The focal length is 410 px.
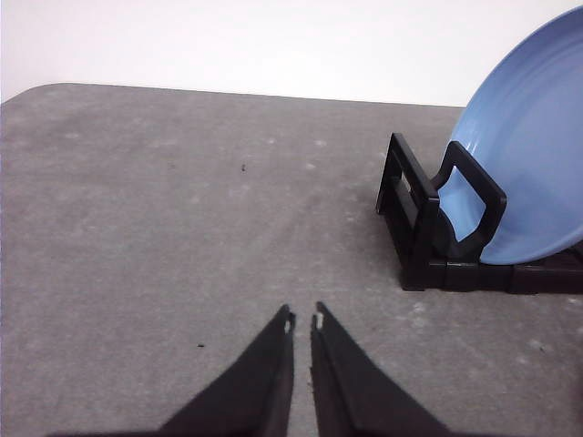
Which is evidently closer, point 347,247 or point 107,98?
point 347,247

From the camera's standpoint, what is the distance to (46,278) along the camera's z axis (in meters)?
0.294

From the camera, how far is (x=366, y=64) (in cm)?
67.1

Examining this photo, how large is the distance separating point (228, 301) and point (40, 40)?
1.984 ft

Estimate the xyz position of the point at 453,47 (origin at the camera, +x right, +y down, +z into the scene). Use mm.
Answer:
(237, -270, 659)

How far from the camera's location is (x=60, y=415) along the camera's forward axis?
21.0 cm

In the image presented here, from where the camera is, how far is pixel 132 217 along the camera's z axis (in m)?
0.365

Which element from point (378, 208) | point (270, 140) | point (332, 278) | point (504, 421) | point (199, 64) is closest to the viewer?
point (504, 421)

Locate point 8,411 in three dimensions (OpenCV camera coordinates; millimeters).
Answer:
(-150, 99, 209)

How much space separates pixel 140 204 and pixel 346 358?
33.5 cm

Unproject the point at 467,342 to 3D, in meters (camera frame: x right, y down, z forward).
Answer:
(0.108, 0.082, 0.272)

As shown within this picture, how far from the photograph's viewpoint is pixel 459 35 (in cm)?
64.9

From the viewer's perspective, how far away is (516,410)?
0.233 meters

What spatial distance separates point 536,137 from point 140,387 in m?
0.341

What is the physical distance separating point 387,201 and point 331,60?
36.8cm

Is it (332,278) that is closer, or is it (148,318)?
(148,318)

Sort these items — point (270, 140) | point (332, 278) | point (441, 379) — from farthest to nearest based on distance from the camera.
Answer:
point (270, 140) > point (332, 278) > point (441, 379)

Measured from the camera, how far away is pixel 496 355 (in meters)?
0.266

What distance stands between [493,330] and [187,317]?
8.11 inches

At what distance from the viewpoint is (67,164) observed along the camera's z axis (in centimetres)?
44.0

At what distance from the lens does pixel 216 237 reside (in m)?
0.350

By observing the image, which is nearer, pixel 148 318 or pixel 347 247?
pixel 148 318

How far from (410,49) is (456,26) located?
75 mm
